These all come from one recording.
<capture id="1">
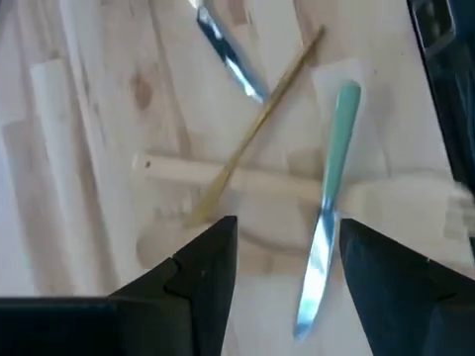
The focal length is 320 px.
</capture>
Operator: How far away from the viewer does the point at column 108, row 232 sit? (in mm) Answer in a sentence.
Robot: The point at column 108, row 232 sits about 316 millimetres away.
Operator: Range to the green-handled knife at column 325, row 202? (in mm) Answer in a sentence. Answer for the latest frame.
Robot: It's roughly 268 millimetres from the lens.
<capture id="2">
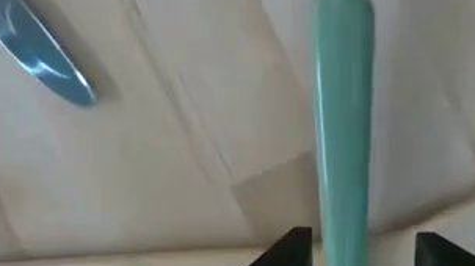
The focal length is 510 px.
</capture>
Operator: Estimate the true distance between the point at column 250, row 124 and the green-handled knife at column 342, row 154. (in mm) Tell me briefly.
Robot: Best guess: 38 millimetres.
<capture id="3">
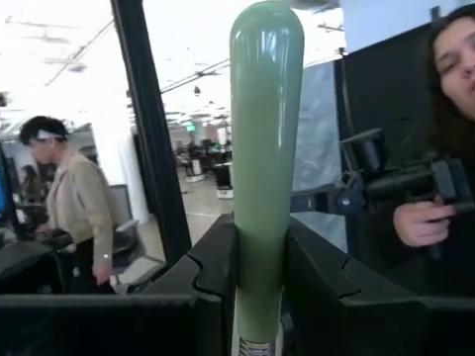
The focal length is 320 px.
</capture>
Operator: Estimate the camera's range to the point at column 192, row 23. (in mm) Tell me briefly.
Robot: About 3785 millimetres from the camera.
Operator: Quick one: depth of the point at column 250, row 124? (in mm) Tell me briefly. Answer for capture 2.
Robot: Looks like 182 millimetres.
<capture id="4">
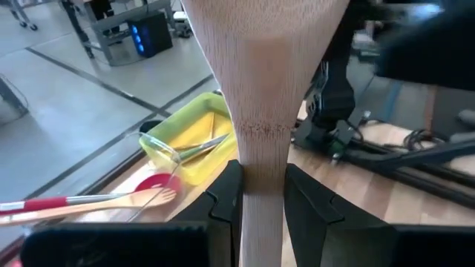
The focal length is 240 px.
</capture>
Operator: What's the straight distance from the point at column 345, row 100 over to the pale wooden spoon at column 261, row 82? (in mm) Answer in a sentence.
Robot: The distance is about 462 millimetres.
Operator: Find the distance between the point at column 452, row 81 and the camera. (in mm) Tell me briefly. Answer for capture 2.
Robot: Around 165 millimetres.
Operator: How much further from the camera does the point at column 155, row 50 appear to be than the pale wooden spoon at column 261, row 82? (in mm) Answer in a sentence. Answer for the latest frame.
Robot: Depth difference is 2971 millimetres.
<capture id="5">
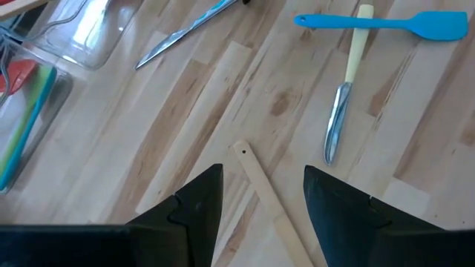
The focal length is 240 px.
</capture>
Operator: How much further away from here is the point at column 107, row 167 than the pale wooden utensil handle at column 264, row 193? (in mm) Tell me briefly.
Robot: Roughly 55 millimetres farther from the camera.
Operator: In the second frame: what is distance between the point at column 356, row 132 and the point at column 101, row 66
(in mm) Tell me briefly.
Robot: Somewhere around 95 millimetres.
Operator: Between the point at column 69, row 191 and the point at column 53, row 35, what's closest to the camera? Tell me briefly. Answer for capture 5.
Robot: Should be the point at column 69, row 191.
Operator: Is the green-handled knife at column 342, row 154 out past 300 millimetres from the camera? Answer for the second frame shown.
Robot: no
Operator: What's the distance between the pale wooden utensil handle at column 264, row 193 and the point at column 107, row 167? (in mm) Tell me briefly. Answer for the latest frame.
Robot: ~238 millimetres
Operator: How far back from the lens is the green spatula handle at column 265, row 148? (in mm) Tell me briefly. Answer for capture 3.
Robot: Around 80 millimetres.
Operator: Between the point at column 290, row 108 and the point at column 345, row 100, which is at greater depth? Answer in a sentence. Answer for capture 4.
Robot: That's the point at column 345, row 100.
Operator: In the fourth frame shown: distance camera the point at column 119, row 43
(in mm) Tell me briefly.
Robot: Looks like 3319 millimetres.
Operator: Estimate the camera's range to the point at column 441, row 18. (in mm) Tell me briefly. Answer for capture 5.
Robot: 296 millimetres.
